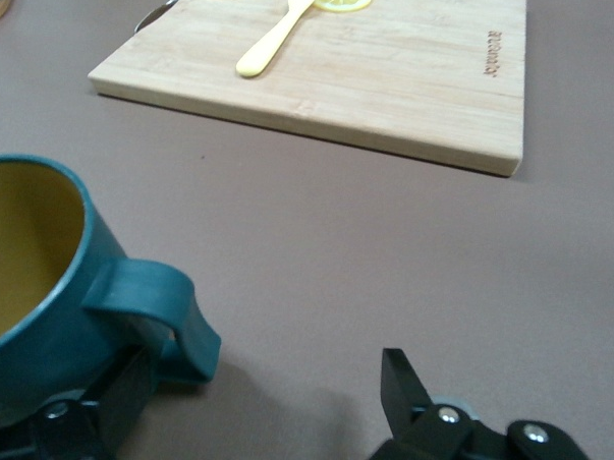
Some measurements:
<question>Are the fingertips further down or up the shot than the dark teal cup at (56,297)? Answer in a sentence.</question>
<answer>The fingertips are further down in the shot.</answer>
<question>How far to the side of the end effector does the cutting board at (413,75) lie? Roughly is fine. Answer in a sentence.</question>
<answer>To line the gripper up with the cutting board at (413,75), it needs to move 10 centimetres to the right.</answer>
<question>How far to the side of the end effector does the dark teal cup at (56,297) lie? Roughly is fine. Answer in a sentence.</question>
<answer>To line the gripper up with the dark teal cup at (56,297), it needs to move 5 centimetres to the left.</answer>
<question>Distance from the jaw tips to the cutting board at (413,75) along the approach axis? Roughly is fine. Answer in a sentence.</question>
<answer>The forward distance from the fingertips along the approach axis to the cutting board at (413,75) is 15 centimetres.</answer>
